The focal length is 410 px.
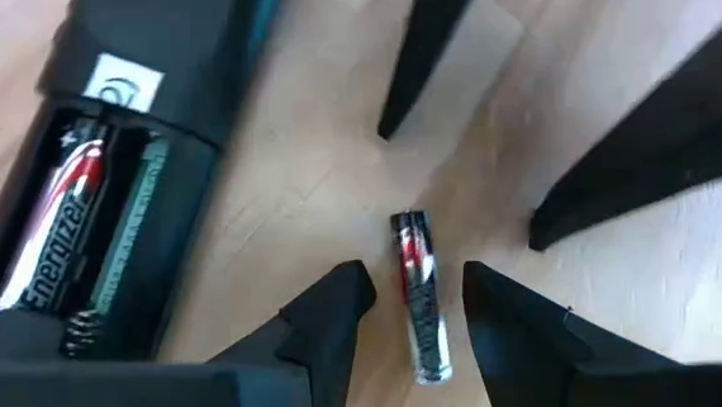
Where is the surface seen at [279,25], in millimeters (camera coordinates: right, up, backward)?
(-22, 47, -111)

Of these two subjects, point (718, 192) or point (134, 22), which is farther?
point (718, 192)

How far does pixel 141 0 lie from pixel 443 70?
7.6 centimetres

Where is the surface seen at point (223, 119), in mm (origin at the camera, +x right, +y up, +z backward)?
(-29, 17, -87)

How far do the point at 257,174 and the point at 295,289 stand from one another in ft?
0.099

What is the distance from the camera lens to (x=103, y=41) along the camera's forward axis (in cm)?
8.2

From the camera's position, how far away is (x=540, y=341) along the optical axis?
0.065 metres

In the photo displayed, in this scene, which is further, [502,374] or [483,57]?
[483,57]

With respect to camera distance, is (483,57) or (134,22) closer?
(134,22)

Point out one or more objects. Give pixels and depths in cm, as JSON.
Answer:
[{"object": "loose battery", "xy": [418, 296], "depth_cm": 10.3}, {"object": "black remote", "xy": [119, 170], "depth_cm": 8.2}]

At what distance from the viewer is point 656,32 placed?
133mm

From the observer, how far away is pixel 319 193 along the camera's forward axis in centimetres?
10.6

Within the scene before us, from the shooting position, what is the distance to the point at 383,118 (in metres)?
0.105

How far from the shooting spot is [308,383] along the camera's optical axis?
5.6 centimetres

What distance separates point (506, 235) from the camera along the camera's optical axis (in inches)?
4.44

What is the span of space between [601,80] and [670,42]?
0.108 feet

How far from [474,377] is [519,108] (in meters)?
0.077

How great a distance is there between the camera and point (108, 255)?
8.0 centimetres
